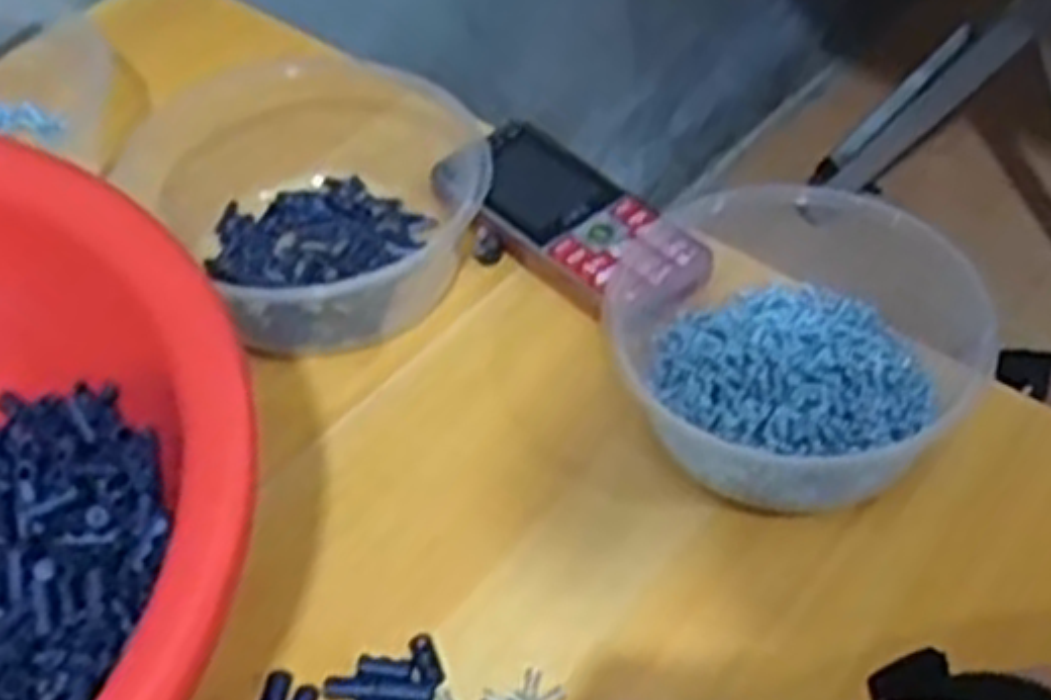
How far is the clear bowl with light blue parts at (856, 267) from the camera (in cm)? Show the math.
Edges: (605, 333), (997, 333)
Actual size ≈ 15.1 cm
Apparent size = 997 - 605 = 392 px
Focal length ≈ 1380 px
Distance from the camera = focal length * actual size / apparent size = 1380 * 15.1 / 392 = 53.2 cm
